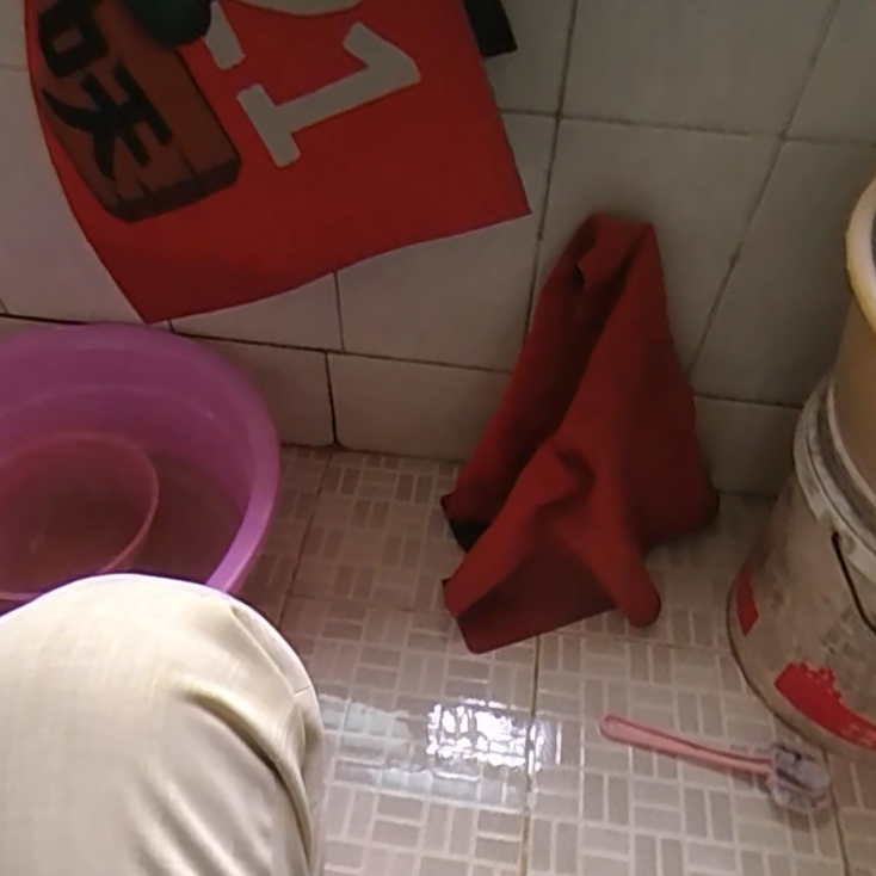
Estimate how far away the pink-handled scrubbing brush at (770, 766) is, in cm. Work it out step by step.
Opposite edges: (605, 715), (827, 802)
True size parallel to the image plane: about 24.1 cm
Size in the image = sqrt((827 - 605)^2 + (802 - 715)^2) = 238 px
Focal length: about 740 px
Distance from the camera = focal length * true size / size in the image = 740 * 24.1 / 238 = 74.9 cm
